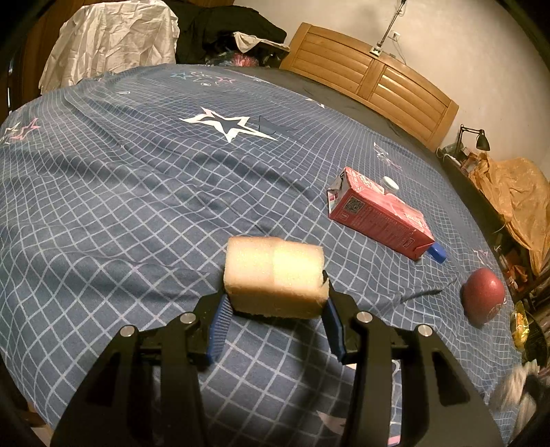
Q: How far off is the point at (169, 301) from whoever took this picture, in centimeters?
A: Roughly 9.3 cm.
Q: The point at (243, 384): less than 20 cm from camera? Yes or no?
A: Yes.
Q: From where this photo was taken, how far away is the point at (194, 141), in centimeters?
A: Roughly 20.7 cm.
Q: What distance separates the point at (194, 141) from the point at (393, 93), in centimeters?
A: Roughly 173.2 cm.
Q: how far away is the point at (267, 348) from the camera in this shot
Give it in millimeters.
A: Roughly 97 mm.
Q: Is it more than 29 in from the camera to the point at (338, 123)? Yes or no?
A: No.
